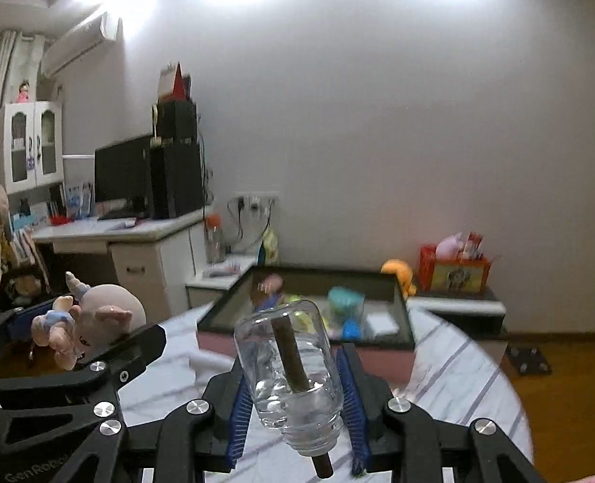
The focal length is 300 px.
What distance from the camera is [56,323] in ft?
0.36

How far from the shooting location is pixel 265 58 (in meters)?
1.34

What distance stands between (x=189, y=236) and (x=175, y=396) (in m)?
1.14

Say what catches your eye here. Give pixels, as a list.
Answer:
- clear glass bottle (292, 371)

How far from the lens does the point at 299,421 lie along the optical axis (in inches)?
3.32

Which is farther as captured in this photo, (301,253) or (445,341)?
(301,253)

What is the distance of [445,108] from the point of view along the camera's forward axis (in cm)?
122.3

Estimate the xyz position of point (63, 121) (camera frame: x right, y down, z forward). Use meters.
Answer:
(-1.895, -1.071, 1.719)

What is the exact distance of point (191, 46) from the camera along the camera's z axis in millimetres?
1385

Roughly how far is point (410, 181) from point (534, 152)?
2.496 feet

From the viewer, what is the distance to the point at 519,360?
121.1 cm

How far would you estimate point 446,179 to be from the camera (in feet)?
4.31

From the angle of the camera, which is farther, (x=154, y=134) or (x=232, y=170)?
(x=232, y=170)

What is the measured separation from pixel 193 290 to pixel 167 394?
1065mm

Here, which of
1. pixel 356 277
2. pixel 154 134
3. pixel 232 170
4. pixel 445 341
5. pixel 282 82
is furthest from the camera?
pixel 232 170

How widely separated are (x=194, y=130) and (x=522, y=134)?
5.612ft

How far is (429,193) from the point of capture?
1.35m

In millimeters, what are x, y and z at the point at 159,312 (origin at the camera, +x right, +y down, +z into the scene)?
(-626, 311, 1212)
